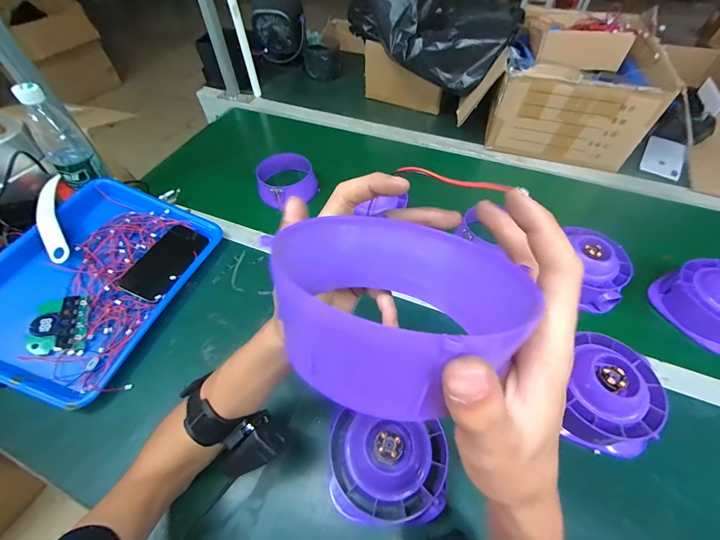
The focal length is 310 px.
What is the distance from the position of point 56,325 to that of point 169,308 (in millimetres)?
150

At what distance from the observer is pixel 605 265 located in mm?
480

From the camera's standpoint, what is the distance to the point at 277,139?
99.5 cm

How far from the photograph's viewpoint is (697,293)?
1.535ft

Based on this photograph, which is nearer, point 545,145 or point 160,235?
point 160,235

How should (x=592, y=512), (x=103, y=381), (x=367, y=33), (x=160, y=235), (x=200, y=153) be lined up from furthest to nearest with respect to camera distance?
1. (x=200, y=153)
2. (x=367, y=33)
3. (x=160, y=235)
4. (x=103, y=381)
5. (x=592, y=512)

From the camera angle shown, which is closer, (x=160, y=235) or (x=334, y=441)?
(x=334, y=441)

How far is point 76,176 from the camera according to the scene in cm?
54.1

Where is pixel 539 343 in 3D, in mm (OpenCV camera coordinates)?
(82, 33, 143)

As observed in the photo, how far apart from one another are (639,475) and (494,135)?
2.118ft

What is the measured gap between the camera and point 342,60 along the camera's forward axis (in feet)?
3.012

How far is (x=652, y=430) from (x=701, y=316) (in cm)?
23.5

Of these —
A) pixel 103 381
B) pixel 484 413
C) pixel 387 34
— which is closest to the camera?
pixel 484 413

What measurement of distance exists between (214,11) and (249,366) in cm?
91.7

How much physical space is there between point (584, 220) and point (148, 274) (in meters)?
0.906

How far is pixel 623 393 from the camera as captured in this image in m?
0.369

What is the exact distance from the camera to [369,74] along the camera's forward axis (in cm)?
83.7

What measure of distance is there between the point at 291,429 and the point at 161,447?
0.497 ft

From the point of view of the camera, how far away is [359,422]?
0.359 meters

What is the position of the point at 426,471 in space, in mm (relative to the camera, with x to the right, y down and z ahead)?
(70, 211, 326)

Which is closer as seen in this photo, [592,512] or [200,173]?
[592,512]

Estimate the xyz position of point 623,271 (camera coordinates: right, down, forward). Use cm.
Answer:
(41.1, 0.3, 48.6)

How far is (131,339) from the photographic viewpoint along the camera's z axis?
17.76 inches
